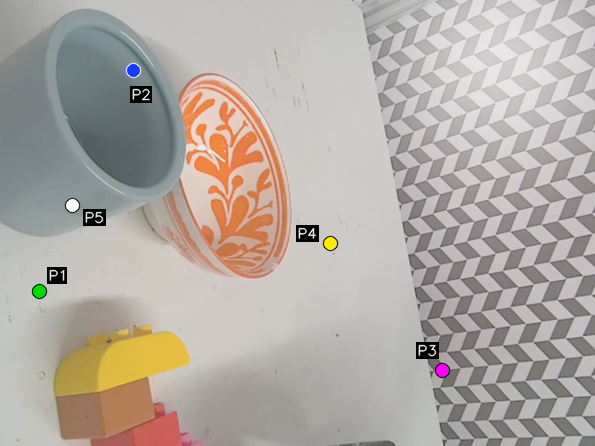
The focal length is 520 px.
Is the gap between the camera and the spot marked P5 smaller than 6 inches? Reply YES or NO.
NO
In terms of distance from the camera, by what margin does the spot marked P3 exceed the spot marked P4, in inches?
10.3 inches
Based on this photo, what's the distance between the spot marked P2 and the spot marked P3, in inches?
28.4 inches
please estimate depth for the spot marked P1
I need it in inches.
9.5 inches
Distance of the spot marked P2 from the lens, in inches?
9.4 inches
